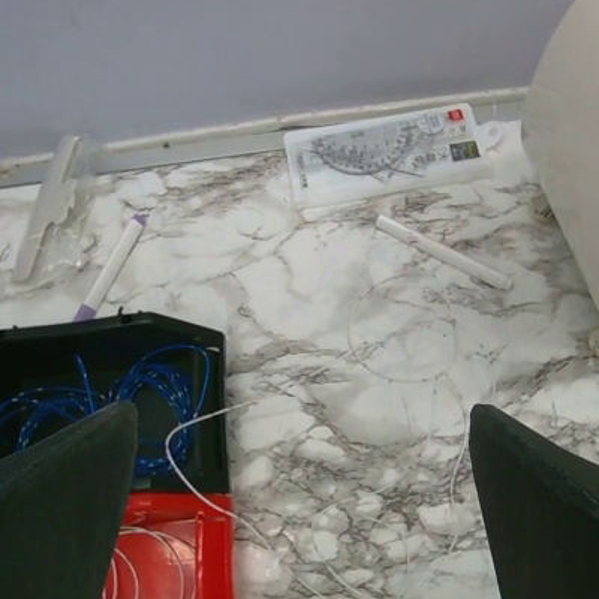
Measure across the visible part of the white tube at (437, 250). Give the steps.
True size ≈ 12.4 cm
Edges: (376, 220), (510, 287)
Size in the image = √((510 − 376)² + (287 − 220)²) = 150 px
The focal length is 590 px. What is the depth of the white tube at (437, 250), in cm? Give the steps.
Distance = focal length × true size / size in the image = 590 × 12.4 / 150 = 48.8 cm
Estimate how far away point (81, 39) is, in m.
0.452
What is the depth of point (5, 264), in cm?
51.1
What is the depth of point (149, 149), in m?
0.553
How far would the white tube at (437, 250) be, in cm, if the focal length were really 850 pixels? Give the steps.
Distance = focal length × true size / size in the image = 850 × 12.4 / 150 = 70.3 cm
